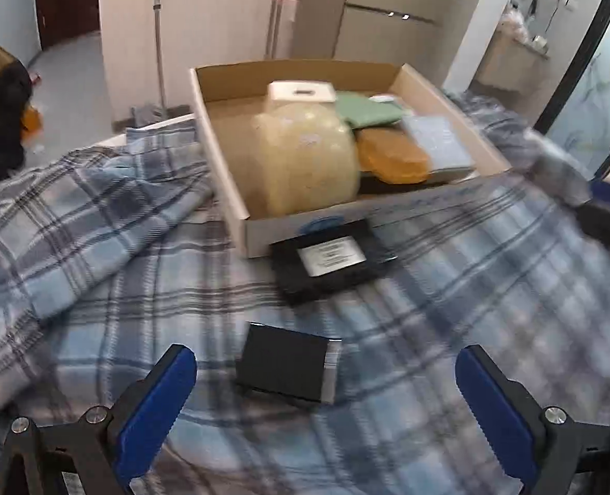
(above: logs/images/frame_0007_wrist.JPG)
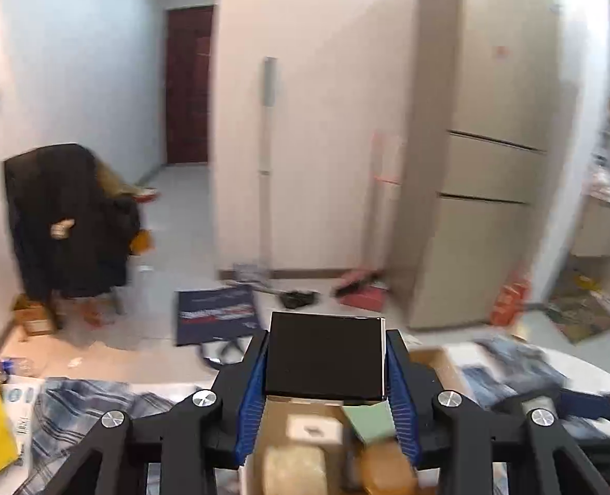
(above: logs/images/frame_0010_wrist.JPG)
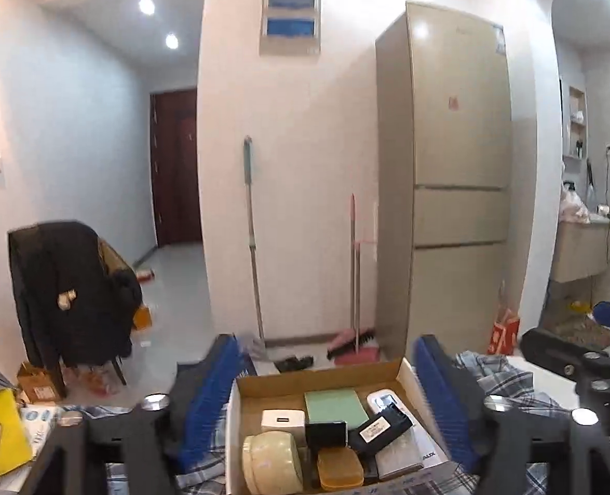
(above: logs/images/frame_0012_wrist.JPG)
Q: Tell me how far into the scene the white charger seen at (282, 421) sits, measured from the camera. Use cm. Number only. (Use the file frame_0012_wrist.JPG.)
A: 29
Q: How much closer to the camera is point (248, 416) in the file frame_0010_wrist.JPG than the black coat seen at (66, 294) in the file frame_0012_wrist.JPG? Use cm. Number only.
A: 99
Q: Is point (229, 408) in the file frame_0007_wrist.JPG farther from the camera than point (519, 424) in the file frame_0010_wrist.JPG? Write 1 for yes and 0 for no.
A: 1
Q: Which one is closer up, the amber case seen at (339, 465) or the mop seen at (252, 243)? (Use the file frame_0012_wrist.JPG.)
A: amber case
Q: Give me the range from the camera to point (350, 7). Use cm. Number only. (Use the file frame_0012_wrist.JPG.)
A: 140
